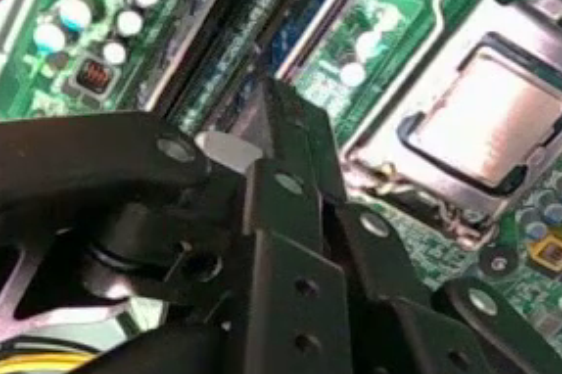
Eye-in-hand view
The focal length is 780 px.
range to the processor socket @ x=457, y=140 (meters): 0.209
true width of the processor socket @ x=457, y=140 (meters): 0.065
